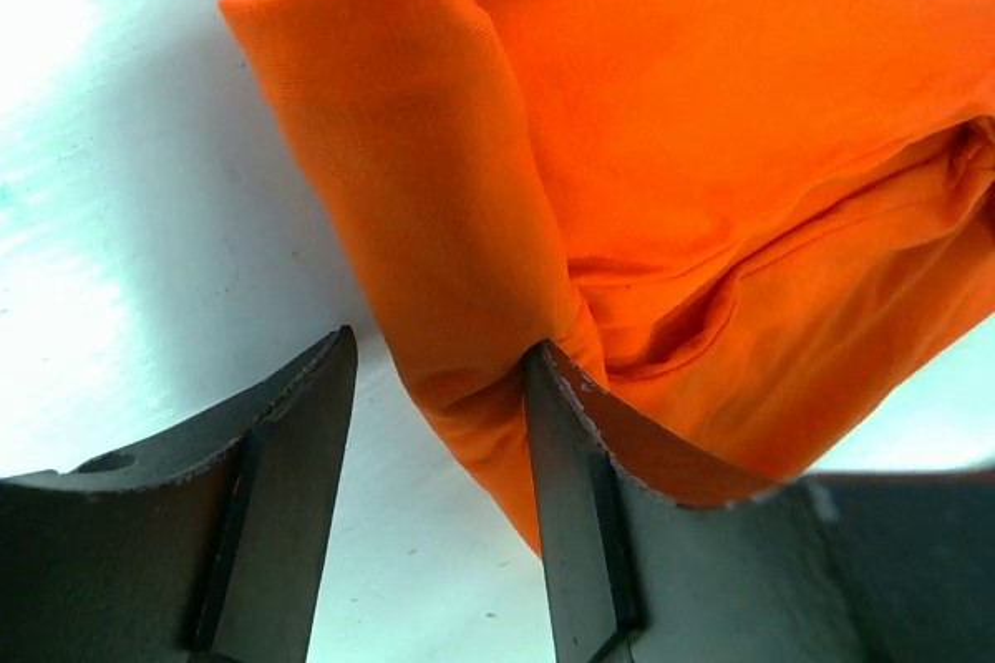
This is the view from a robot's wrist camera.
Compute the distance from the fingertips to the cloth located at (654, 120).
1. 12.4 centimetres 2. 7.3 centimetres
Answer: 2
